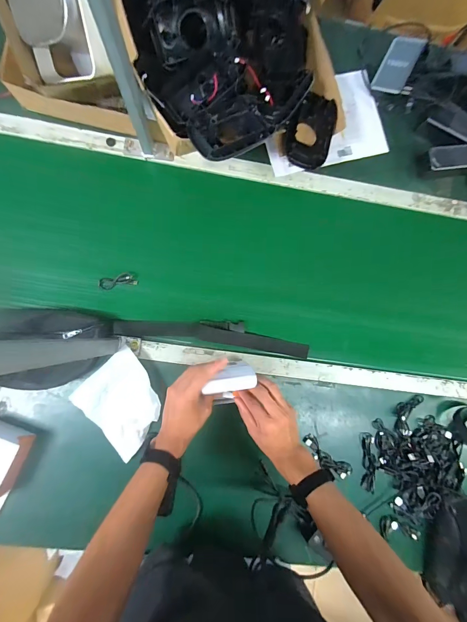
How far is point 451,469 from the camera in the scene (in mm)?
672

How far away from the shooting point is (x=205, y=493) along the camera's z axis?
2.109 ft

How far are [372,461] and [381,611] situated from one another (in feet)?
1.158

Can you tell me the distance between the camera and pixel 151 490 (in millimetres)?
428

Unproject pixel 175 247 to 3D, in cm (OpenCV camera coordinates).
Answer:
(-15.9, -17.2, 83.2)

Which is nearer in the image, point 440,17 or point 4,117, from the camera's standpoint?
point 4,117

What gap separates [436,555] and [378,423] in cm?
29.7

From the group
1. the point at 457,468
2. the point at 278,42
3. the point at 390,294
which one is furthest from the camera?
the point at 390,294

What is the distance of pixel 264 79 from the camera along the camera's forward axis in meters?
0.591

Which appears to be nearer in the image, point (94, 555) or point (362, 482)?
point (94, 555)

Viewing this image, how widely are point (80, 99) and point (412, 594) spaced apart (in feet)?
3.102

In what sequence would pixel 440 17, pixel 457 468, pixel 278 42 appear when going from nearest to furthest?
pixel 278 42 < pixel 457 468 < pixel 440 17

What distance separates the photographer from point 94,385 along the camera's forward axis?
0.626 m

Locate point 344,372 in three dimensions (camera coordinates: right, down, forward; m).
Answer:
(0.251, 0.140, 0.694)

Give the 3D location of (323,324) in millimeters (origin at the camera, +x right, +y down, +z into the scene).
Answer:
(321, 48, 1090)

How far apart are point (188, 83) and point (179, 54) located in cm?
4.8

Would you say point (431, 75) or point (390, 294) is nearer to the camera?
point (431, 75)

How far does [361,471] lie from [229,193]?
0.757 m

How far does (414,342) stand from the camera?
1.035 meters

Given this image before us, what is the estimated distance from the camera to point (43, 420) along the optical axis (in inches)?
24.45

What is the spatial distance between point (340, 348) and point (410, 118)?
0.709 m

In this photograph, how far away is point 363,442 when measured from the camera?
0.682 meters

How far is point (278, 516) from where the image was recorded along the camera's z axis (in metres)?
0.543
